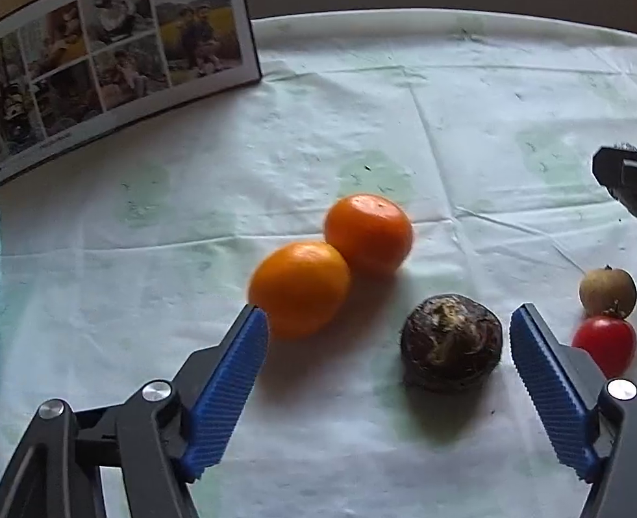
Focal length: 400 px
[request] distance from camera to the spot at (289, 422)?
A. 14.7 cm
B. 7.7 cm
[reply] A
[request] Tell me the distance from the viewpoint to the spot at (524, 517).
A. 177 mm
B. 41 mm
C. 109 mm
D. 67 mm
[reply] C
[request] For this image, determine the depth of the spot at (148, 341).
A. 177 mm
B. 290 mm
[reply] A
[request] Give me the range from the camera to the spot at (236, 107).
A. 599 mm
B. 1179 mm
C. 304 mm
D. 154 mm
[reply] C
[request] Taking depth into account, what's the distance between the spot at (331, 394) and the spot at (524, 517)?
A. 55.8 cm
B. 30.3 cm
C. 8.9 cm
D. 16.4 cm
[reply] C
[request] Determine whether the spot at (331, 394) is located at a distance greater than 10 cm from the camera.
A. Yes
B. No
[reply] A
